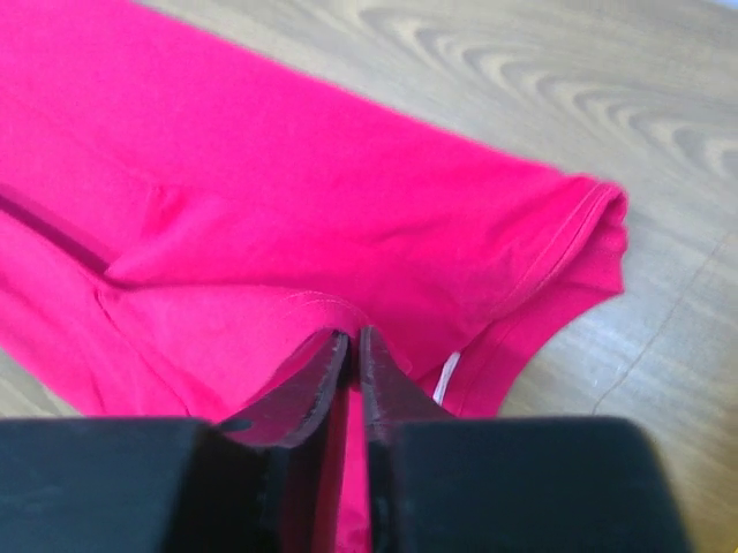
straight-line distance the surface at (x=475, y=24) to the white neck label at (x=445, y=378) (inches) = 7
the surface at (x=595, y=263) z distance from camera (inches) = 8
the shirt at (x=287, y=196) distance from lens (inches) = 10
Distance (the surface at (x=595, y=263), the shirt at (x=287, y=196)) (inches) = 6
sensor-to-white neck label at (x=445, y=378) distance (inches) = 9
